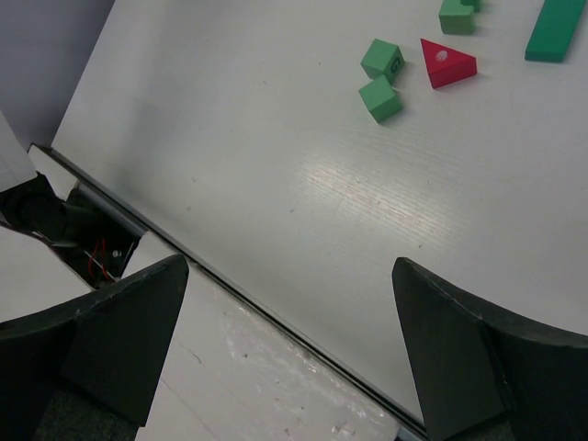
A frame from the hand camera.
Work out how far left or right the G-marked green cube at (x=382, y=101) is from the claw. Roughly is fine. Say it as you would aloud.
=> Eighty-three millimetres right.
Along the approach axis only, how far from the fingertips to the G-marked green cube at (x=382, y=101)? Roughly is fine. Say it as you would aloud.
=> Two hundred thirty-three millimetres.
